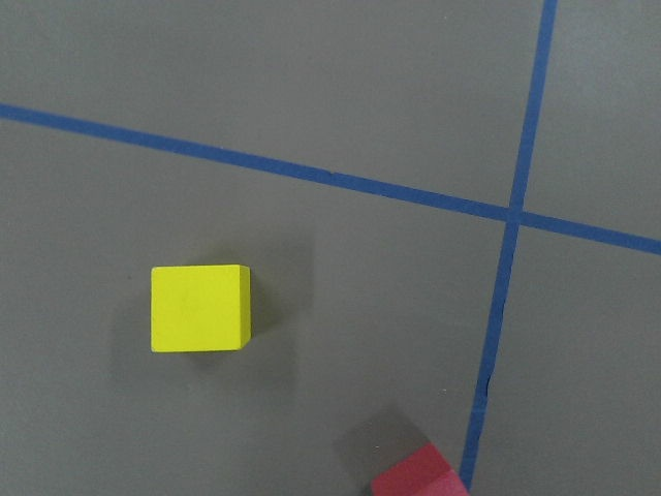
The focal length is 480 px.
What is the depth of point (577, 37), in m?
0.347
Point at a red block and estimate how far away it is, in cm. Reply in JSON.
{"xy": [418, 481], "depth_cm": 29.5}
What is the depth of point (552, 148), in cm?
34.1
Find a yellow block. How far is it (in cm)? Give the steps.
Location: (201, 308)
Opposite edges: (201, 266), (201, 351)
Apparent span = 351 - 266 = 85 px
Real span ≈ 4.9 cm
Distance from the camera = focal length × real span / apparent span = 480 × 4.9 / 85 = 27.7 cm
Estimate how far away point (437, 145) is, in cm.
33.7
